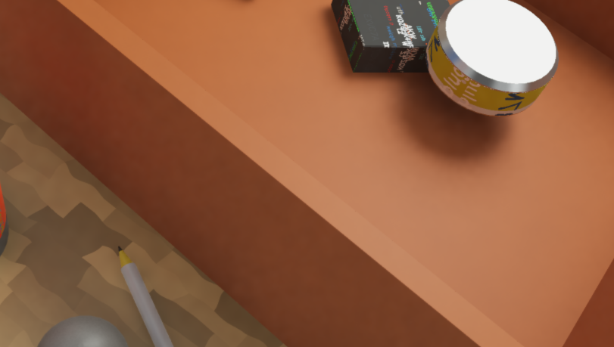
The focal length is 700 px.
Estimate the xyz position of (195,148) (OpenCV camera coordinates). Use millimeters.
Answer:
(-51, -11, 323)

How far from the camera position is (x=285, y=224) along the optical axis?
31.2cm

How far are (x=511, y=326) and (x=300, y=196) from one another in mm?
194

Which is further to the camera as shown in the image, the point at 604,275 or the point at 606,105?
the point at 606,105

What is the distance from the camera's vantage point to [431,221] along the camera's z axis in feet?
1.476

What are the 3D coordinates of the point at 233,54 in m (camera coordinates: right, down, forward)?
(-0.052, -0.084, 0.494)

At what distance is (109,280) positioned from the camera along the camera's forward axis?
380 millimetres

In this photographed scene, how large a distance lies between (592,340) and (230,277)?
7.65 inches

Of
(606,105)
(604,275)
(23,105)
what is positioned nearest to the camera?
(23,105)

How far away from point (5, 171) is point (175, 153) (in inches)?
5.06

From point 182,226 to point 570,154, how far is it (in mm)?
296

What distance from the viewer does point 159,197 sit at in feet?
1.235

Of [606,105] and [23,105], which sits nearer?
[23,105]

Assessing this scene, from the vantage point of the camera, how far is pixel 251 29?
51.3 cm

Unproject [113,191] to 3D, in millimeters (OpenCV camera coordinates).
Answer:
(-113, 11, 411)

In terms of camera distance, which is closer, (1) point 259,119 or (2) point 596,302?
(2) point 596,302

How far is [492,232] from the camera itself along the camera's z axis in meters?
0.457

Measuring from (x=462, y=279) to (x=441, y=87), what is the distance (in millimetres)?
132

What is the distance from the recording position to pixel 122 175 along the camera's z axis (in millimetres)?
390

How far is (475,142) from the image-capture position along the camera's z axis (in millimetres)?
499

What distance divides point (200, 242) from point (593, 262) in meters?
0.260

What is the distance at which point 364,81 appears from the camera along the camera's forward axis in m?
0.509

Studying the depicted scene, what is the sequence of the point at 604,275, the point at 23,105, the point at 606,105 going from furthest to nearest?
the point at 606,105 → the point at 604,275 → the point at 23,105
